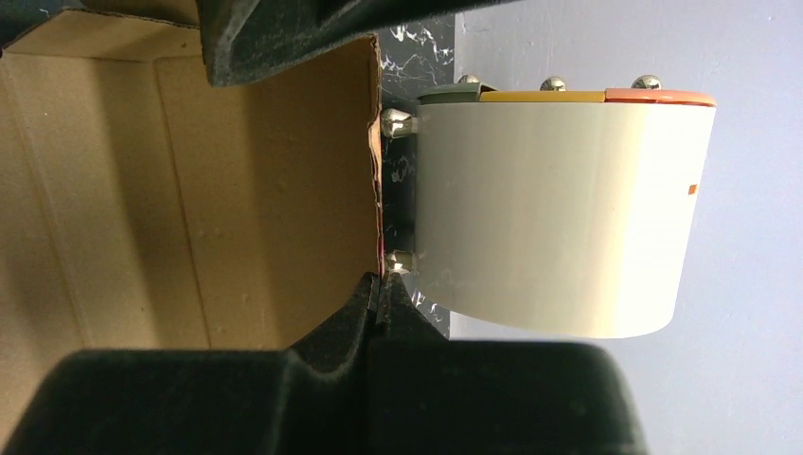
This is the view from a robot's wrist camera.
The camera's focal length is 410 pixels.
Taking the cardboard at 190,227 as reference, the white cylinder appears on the right side in the photo.
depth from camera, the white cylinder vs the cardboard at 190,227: farther
